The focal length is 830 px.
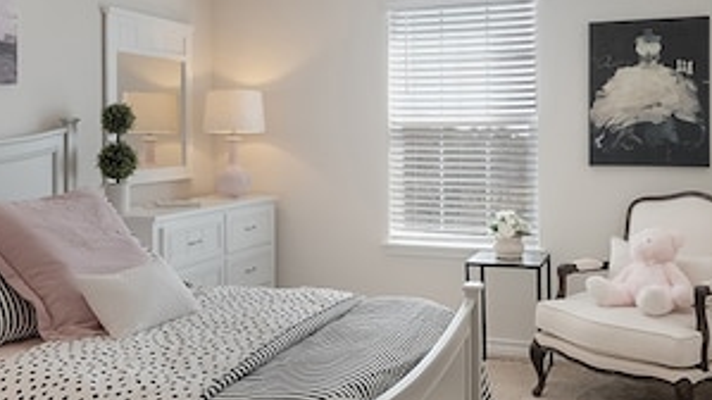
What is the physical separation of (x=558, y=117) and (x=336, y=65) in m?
1.37

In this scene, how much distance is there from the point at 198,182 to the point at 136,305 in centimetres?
264

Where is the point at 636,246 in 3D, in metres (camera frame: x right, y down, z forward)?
(1.33, 0.22, 3.96)

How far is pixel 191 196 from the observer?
5.11m

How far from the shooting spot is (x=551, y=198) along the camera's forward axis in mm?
4678

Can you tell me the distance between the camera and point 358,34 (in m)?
5.03

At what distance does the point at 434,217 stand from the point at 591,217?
914mm

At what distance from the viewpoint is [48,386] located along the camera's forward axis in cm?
205

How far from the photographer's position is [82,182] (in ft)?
13.5

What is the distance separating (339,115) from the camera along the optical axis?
5.09 metres

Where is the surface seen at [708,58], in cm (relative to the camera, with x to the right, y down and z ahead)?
(182, -73, 434)

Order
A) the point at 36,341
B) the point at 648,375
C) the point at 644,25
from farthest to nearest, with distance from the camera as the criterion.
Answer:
1. the point at 644,25
2. the point at 648,375
3. the point at 36,341

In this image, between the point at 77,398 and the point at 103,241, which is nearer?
the point at 77,398

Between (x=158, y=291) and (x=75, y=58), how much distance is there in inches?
73.0

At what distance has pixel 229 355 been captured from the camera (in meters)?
2.28

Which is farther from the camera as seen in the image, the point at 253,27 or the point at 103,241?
the point at 253,27

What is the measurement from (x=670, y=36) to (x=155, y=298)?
3090 millimetres

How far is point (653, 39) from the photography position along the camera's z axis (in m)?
4.41

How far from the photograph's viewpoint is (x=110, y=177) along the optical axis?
4.04 m

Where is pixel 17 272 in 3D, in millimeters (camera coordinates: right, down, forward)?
(-1103, 237, 2649)

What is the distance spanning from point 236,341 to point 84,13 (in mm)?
2413

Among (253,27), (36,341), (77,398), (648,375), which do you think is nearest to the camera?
(77,398)

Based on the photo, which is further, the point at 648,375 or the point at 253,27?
the point at 253,27
